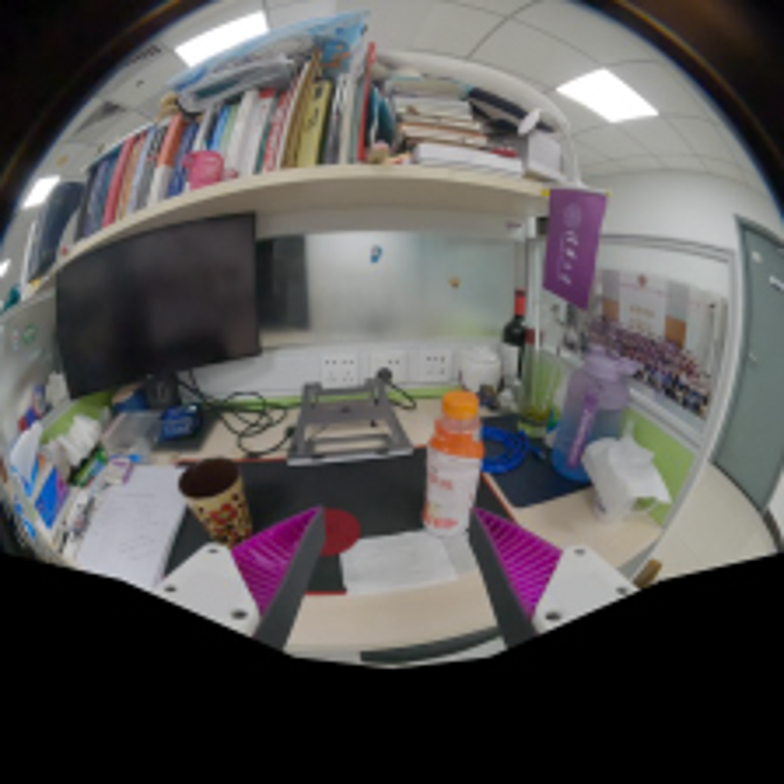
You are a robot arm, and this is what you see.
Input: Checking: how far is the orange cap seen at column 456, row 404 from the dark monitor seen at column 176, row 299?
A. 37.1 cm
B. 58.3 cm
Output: B
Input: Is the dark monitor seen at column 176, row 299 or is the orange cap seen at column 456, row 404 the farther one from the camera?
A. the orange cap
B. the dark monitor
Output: B
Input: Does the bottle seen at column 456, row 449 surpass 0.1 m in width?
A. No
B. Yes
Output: A
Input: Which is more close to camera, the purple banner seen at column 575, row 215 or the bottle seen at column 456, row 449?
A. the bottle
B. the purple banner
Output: A
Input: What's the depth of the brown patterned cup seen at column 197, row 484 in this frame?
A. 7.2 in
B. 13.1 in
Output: B
